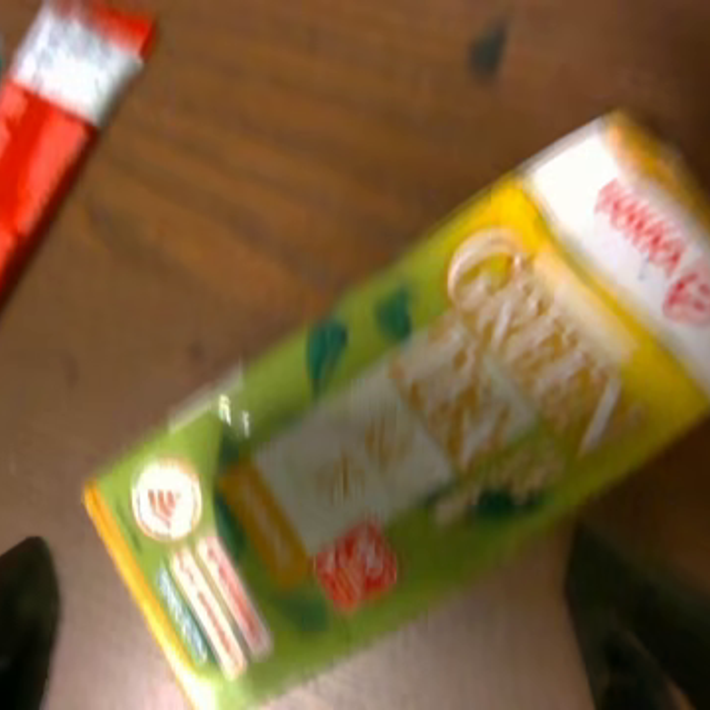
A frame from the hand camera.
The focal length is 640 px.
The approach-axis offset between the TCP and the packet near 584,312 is 0.038 meters.
